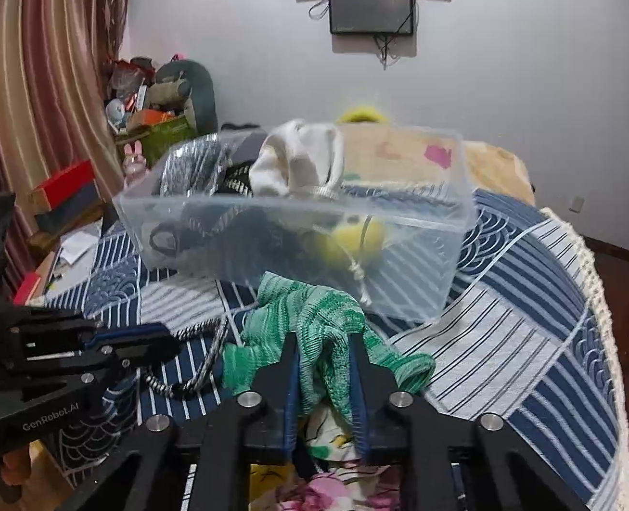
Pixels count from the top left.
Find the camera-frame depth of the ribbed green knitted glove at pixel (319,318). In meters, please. 0.120
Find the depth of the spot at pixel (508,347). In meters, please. 0.130
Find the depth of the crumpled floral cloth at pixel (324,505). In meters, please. 0.076
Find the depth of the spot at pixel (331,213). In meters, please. 0.136
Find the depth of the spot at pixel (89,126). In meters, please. 1.266
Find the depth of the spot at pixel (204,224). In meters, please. 0.178
